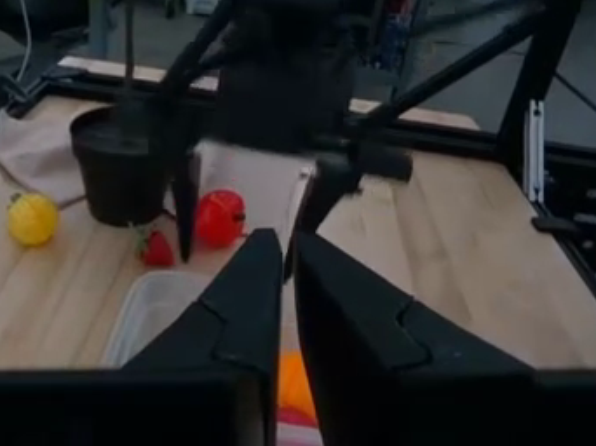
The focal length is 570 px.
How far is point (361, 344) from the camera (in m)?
0.066
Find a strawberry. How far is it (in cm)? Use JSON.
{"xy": [155, 253], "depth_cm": 55.5}
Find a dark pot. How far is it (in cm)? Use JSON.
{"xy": [124, 171], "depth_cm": 56.3}
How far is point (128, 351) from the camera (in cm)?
38.3
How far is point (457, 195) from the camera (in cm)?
77.0
